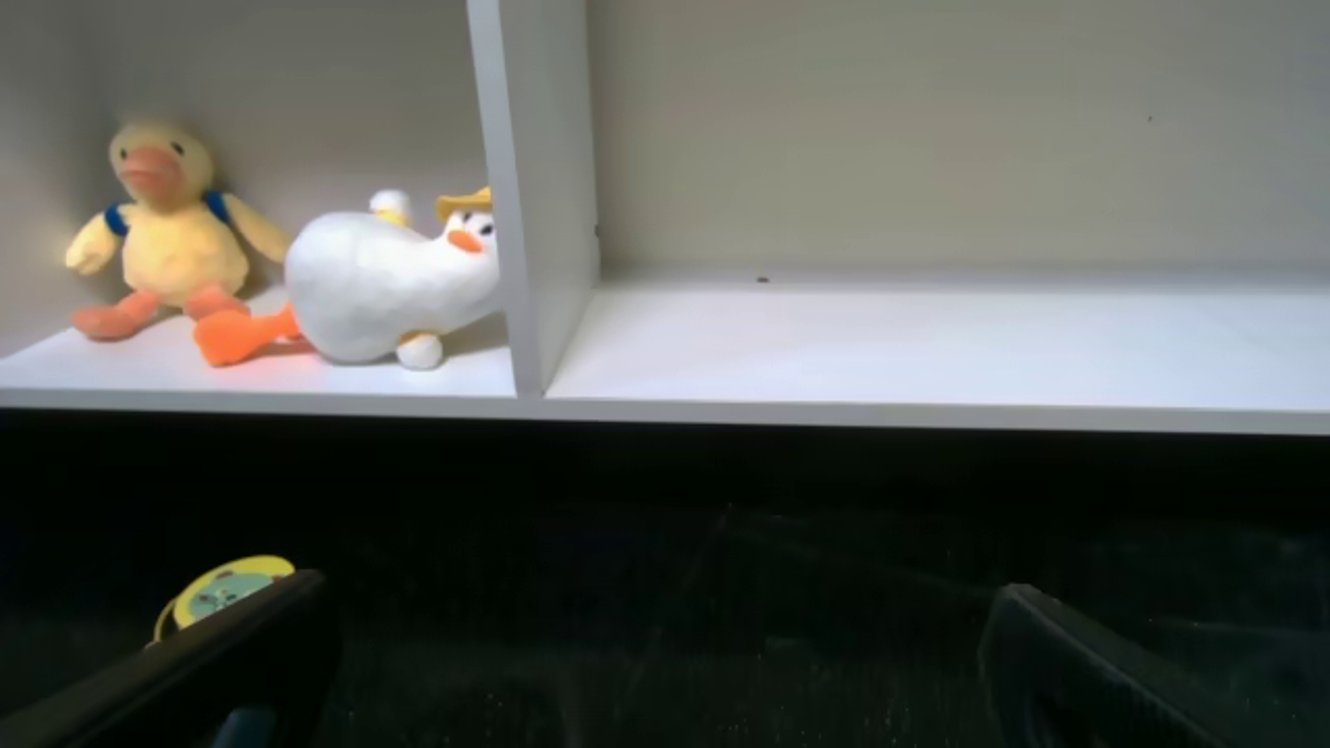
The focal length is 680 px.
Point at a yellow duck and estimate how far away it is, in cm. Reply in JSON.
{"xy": [156, 219], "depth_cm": 39.9}
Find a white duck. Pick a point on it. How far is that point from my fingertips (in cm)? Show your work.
Where the fingertips would meet: at (663, 589), depth ≈ 9.9 cm
White duck: at (395, 281), depth ≈ 33.4 cm
Forward = object depth - fingertip depth = 33.4 - 9.9 = 23.5 cm
Right of the fingertips ≈ -13.1 cm
Down from the fingertips ≈ -7.9 cm
Total distance = √(forward² + right² + down²) = √(23.5² + (-13.1)² + (-7.9)²) = 28.0 cm
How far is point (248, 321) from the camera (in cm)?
36.6
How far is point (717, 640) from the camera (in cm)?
30.1
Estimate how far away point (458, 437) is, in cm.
45.7
